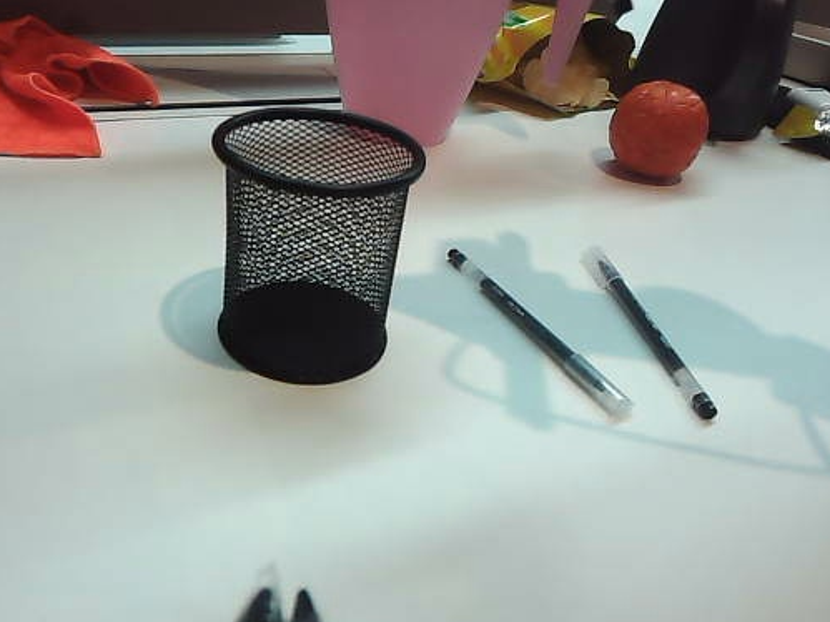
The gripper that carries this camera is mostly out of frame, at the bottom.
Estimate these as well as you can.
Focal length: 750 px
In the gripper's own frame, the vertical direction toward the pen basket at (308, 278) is down.
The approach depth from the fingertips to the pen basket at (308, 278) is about 22.2 centimetres.
